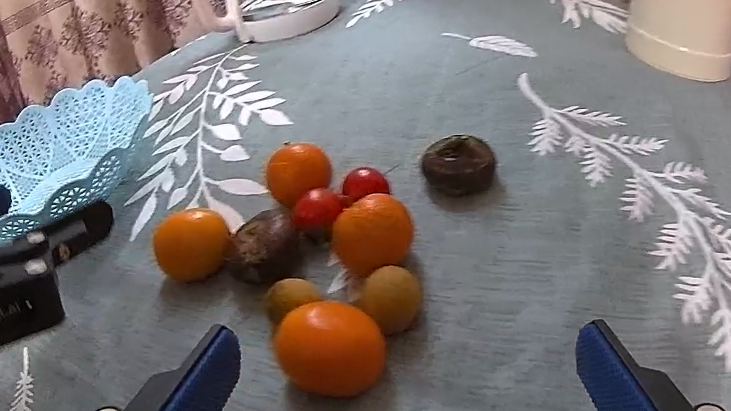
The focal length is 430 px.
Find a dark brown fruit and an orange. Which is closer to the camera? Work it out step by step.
Dark brown fruit: at (460, 164), depth ≈ 23.6 cm
Orange: at (327, 345), depth ≈ 14.8 cm
Compare the depths: 14.8 < 23.6
Answer: orange
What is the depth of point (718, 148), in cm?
25.4
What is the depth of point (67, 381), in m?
0.160
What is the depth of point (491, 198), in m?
0.240
